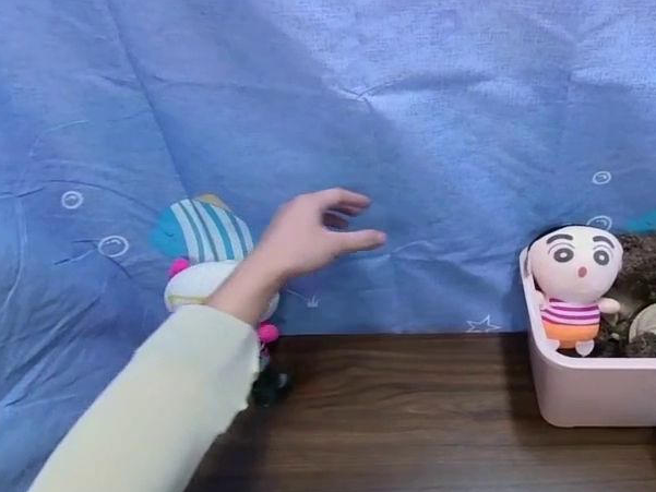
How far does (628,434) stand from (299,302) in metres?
0.48

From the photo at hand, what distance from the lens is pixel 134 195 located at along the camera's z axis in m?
0.69

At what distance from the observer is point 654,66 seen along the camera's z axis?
43.6 cm

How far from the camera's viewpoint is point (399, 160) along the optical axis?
0.55 metres

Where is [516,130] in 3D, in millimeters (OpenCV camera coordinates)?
(203, -143, 530)

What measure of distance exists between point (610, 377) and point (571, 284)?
12.5 cm

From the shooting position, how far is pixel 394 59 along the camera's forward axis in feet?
1.60

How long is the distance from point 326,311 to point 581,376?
14.50 inches

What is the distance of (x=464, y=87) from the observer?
19.84 inches

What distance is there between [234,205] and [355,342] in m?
0.29

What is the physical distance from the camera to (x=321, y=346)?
0.77 meters

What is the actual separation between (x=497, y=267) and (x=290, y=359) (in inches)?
12.94

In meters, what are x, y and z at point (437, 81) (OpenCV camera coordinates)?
(0.107, -0.183, 0.499)

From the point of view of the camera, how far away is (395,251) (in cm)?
65.9

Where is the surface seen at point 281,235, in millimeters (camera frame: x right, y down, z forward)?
(-39, -10, 478)

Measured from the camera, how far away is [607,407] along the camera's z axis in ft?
1.74

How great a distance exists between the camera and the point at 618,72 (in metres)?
0.45

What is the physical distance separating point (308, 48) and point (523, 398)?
0.53 meters
